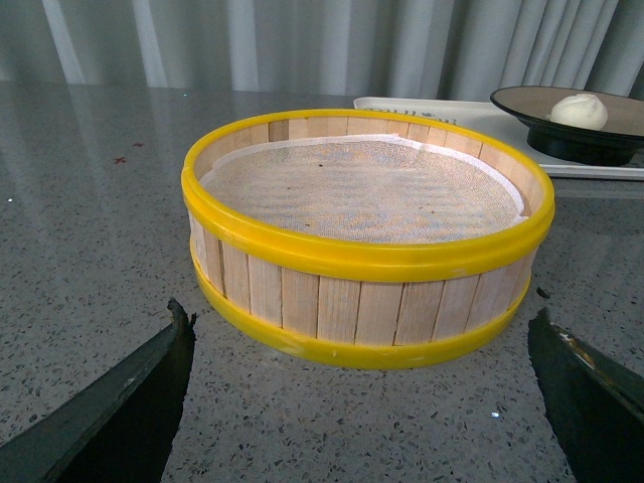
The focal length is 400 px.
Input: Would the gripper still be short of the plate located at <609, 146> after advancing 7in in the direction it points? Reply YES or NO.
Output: YES
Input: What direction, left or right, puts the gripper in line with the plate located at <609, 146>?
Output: Right
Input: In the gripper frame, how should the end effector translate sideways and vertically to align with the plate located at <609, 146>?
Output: Right by 11.6in, down by 1.9in
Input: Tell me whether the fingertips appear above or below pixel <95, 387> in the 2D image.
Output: Above
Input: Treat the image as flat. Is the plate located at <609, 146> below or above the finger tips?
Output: Above
